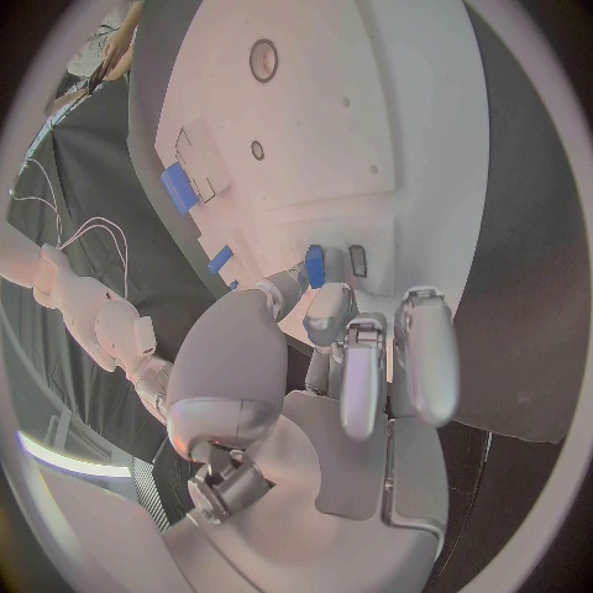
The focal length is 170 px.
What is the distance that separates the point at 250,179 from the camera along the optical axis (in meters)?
0.129

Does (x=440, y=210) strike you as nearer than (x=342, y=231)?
Yes

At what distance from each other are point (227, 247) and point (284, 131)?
0.166 metres

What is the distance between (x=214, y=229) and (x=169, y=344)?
1079 mm

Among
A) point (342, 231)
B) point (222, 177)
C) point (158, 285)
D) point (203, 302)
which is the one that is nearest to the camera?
point (342, 231)

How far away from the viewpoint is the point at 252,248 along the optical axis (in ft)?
0.686

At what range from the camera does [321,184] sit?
0.095 meters

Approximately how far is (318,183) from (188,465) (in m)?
1.258

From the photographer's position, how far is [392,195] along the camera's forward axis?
80 millimetres

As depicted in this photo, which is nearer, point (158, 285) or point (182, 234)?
point (182, 234)

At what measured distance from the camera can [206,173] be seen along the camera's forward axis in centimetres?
13.3

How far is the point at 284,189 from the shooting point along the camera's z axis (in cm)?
11.4

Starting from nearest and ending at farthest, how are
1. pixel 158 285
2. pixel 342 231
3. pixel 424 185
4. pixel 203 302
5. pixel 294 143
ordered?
pixel 424 185
pixel 294 143
pixel 342 231
pixel 158 285
pixel 203 302

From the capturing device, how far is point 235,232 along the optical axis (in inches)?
7.80

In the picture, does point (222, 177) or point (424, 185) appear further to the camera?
point (222, 177)

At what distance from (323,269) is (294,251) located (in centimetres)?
4.4

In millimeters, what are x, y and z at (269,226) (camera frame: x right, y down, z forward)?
(-30, -59, 161)

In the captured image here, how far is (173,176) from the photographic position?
0.170 meters

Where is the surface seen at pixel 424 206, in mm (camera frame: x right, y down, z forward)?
(69, -41, 72)

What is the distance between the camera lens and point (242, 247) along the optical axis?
0.686 ft

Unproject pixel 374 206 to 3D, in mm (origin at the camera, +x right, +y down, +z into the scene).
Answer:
(47, -45, 91)

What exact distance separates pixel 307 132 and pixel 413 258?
0.092 meters

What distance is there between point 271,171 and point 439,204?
111mm
